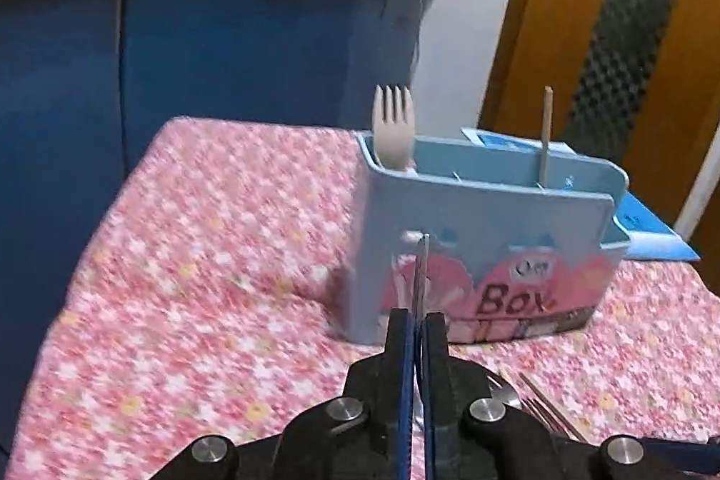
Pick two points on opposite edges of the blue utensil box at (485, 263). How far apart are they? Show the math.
True size ~ 12.5 cm
Opposite edges: (480, 341), (495, 148)
Size in the image = sqrt((495 - 480)**2 + (341 - 148)**2) = 194 px
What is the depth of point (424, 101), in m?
1.629
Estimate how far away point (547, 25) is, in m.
1.280
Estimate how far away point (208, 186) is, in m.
0.358
